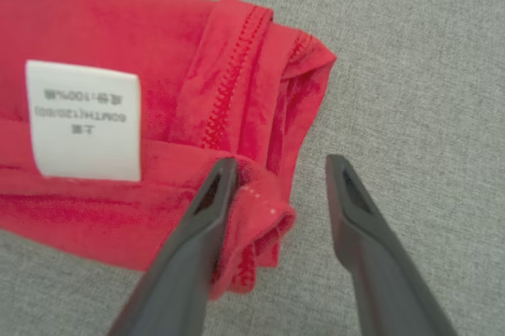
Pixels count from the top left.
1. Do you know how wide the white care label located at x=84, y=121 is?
2.7 centimetres
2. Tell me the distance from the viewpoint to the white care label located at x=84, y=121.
9.2 centimetres
